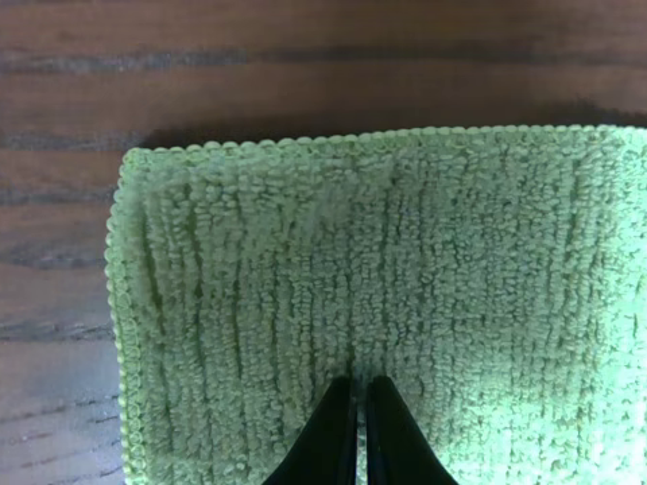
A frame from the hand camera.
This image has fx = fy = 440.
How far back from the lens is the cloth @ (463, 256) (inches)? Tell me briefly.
3.5 inches, roughly.
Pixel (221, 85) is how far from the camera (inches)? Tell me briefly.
Estimated at 3.4 inches.
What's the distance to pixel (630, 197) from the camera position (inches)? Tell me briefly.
It's about 3.4 inches away.
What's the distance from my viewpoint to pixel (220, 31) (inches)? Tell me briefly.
About 3.3 inches.
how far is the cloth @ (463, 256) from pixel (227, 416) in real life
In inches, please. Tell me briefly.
Estimated: 2.4 inches.
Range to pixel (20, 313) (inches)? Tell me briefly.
The camera is 3.5 inches from pixel (20, 313).
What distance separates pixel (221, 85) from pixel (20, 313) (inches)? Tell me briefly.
I get 2.3 inches.
